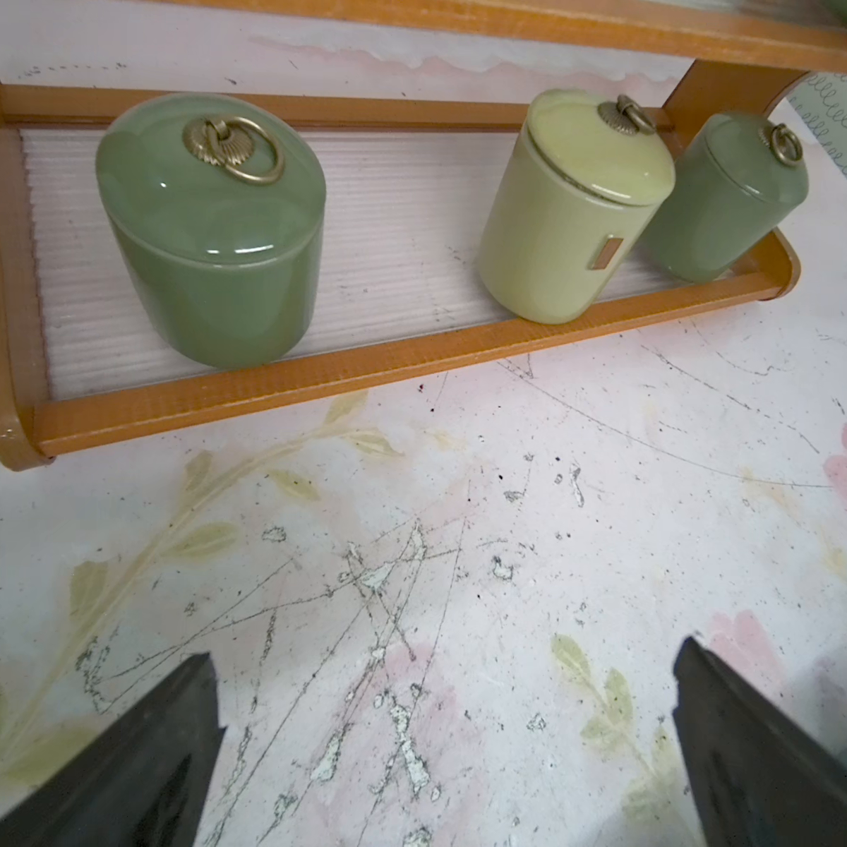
<question>To drop the sage green canister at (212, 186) out of the shot soonest, which way should the camera pan, right or left?</question>
<answer>right</answer>
<question>Measuring the gap starting at the sage green canister and ending at the gripper, which direction would the ruler point, from the camera's view, left or right?</question>
<answer>right</answer>
